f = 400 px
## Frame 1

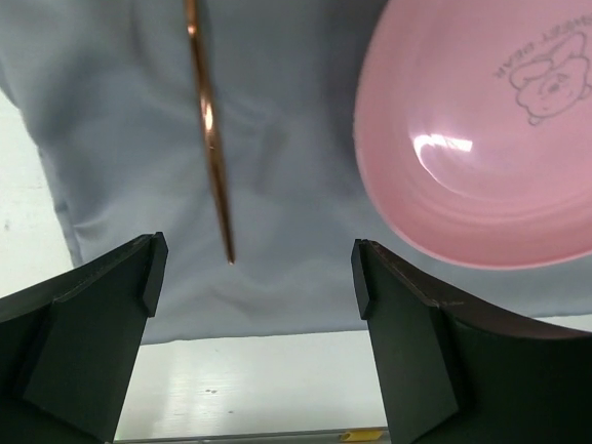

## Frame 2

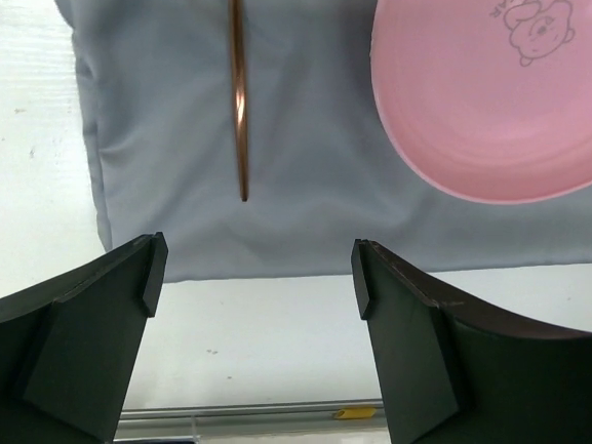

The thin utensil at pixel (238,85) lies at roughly 8.6 in from the camera.
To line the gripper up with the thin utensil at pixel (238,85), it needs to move 0.5 in left.
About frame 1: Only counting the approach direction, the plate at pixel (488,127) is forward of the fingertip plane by 2.8 in.
